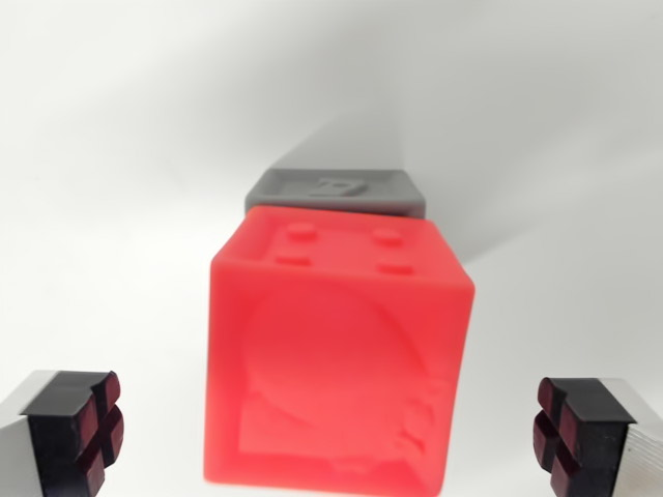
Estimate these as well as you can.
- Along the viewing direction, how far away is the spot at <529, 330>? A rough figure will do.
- It's 22 cm away.
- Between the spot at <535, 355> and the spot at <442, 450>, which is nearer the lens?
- The spot at <442, 450>, I think.
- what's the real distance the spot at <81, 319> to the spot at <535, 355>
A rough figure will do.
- About 20 cm apart.
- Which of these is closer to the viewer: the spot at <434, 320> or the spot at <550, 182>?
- The spot at <434, 320> sits closer.
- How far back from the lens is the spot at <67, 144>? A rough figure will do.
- Estimated at 20 cm.
